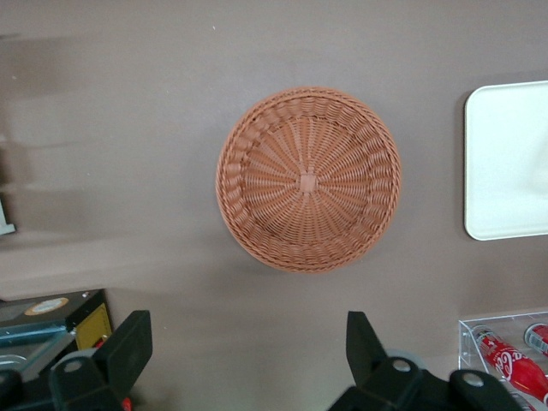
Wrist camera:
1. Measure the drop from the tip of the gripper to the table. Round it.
approximately 43 cm
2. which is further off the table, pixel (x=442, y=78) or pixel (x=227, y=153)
pixel (x=227, y=153)
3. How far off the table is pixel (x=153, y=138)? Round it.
approximately 0 cm
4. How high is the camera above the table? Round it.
approximately 58 cm
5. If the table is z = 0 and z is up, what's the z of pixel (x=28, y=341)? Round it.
approximately 12 cm
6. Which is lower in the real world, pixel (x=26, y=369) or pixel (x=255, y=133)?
pixel (x=255, y=133)
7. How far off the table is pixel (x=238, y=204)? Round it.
approximately 3 cm
